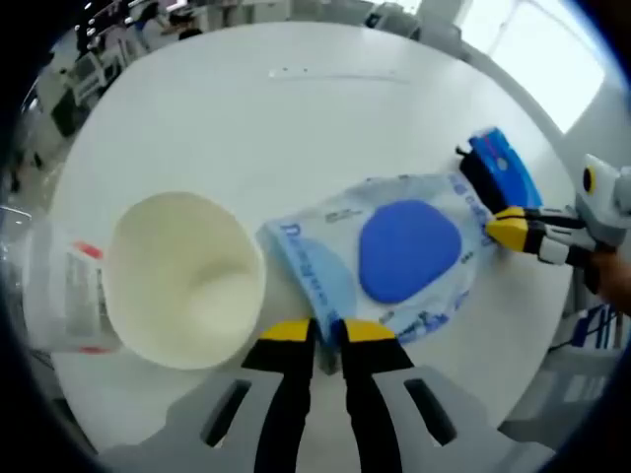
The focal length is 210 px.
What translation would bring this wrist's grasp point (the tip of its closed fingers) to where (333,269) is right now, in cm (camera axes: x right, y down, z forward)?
(1.0, -2.5, 1.4)

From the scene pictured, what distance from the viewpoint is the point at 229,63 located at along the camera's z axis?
26.6cm

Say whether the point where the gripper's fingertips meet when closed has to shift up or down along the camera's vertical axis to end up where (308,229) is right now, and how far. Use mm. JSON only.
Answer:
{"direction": "up", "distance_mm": 53}

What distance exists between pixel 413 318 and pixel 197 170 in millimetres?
223

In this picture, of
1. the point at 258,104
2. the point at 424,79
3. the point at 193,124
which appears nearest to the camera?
the point at 193,124

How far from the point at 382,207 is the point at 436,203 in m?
0.064

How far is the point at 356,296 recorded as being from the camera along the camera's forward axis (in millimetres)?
136

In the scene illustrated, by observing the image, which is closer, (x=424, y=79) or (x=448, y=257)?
(x=448, y=257)

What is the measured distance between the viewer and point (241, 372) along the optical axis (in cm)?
6.0

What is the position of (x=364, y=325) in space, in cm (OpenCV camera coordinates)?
(2.1, 4.9, 10.0)

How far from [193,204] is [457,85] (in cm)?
73.7

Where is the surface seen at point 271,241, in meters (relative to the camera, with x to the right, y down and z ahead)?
(-0.038, 0.007, 0.151)

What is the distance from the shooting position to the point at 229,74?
24.7 cm

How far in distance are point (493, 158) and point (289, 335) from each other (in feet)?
0.937

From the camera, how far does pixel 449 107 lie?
30.9 cm

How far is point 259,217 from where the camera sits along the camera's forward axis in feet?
0.517

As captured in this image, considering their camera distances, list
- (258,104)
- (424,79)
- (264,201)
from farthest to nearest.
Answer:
(424,79)
(258,104)
(264,201)

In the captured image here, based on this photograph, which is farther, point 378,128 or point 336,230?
point 378,128

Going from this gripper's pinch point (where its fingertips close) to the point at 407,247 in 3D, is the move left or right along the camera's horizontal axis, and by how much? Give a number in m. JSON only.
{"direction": "right", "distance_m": 0.068}

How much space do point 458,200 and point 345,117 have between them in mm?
160

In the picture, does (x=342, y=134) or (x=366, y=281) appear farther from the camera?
(x=342, y=134)

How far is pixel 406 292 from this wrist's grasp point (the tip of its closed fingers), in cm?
6.6

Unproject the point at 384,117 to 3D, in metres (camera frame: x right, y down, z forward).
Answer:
(0.080, -0.151, 0.238)

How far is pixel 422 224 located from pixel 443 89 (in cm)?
44.4

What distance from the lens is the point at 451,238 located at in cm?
16.6

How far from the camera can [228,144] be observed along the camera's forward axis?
0.183m

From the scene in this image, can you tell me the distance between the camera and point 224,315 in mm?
121
